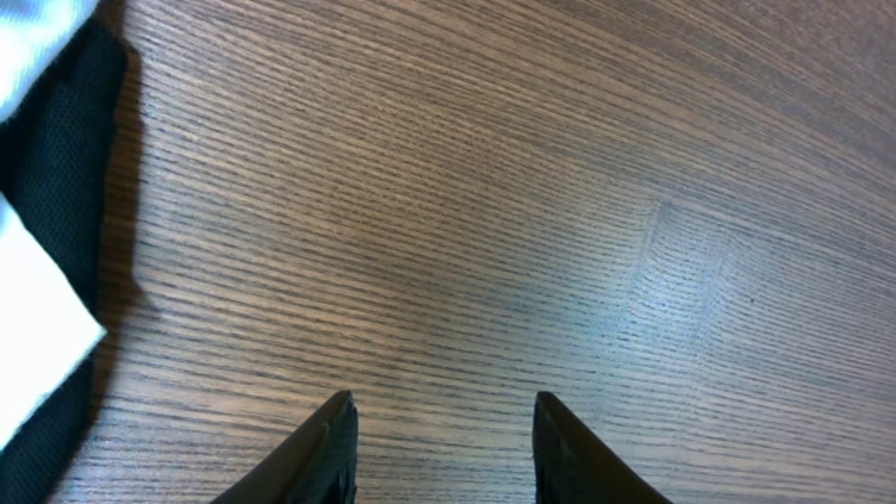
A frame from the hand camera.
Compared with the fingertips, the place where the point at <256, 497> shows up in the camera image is lower.
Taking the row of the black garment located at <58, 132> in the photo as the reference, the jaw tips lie below it.
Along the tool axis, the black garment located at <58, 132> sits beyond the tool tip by 2.0cm.
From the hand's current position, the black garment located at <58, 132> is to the left.
